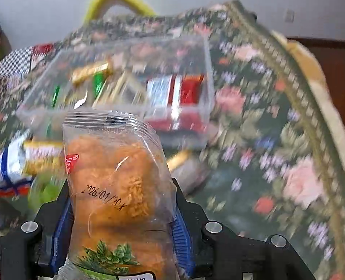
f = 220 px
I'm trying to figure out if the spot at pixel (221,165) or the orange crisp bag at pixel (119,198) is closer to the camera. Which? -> the orange crisp bag at pixel (119,198)
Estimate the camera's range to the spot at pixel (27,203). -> ~237 mm
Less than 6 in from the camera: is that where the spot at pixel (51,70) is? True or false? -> false
